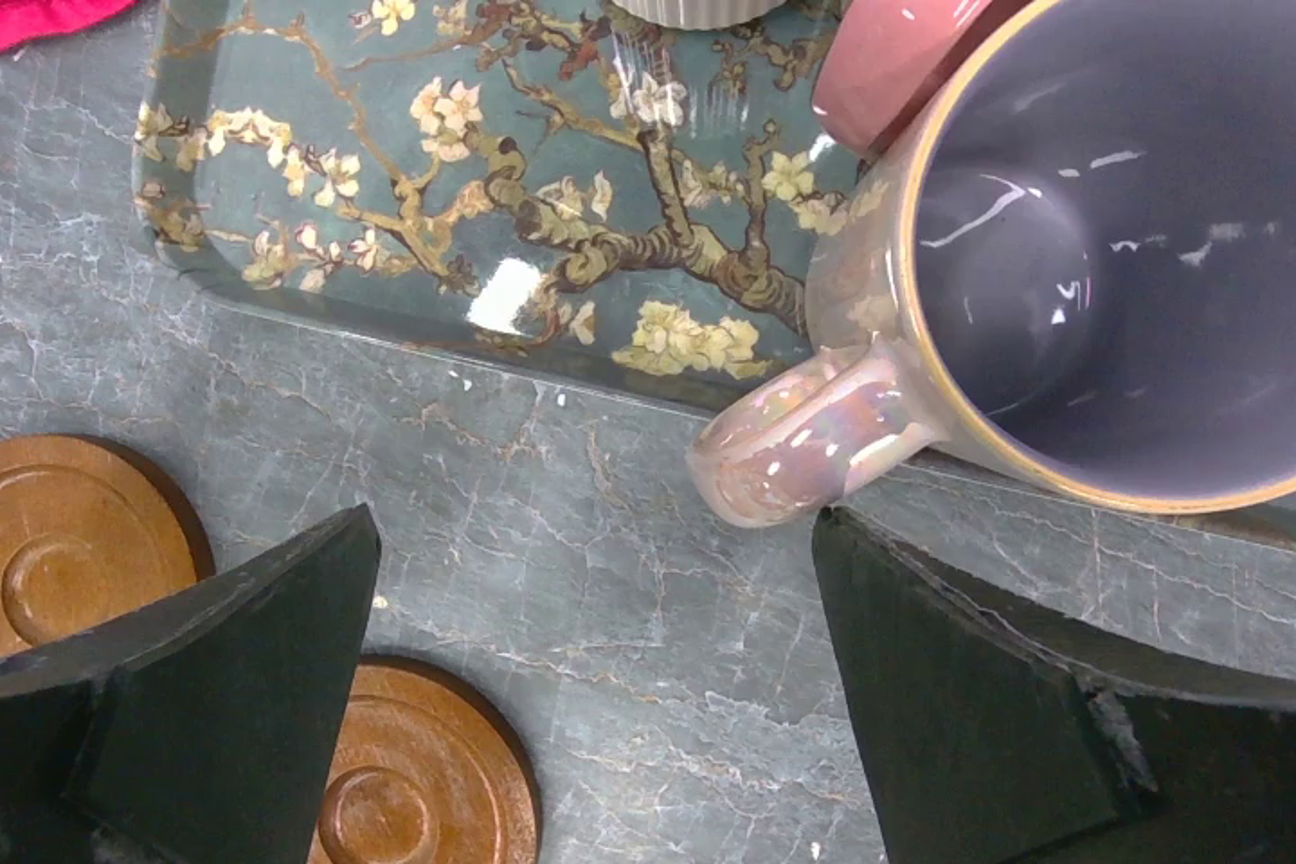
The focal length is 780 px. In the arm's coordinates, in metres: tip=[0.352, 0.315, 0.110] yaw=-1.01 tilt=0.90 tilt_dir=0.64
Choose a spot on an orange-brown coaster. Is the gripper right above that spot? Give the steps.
Orange-brown coaster: at (56, 539)
Going straight down, the gripper lands at: (625, 488)
Offset right in the image ≈ -0.195 m
Offset up in the image ≈ -0.018 m
Image right, in the arm's axes = (cos(yaw), sin(yaw)) = (cos(-1.01), sin(-1.01)) = (0.532, -0.847)
Image up, in the arm's axes = (-sin(yaw), cos(yaw)) = (0.847, 0.532)
Move = offset right × image right + offset up × image up = -0.195 × (0.532, -0.847) + (-0.018) × (0.847, 0.532) = (-0.119, 0.156) m
Goal = tip + move = (0.352, 0.315) + (-0.119, 0.156) = (0.233, 0.471) m
Distance to move = √((-0.119)² + 0.156²) = 0.196 m
Lined up (within 0.02 m)? 0.196 ≥ 0.02, so no
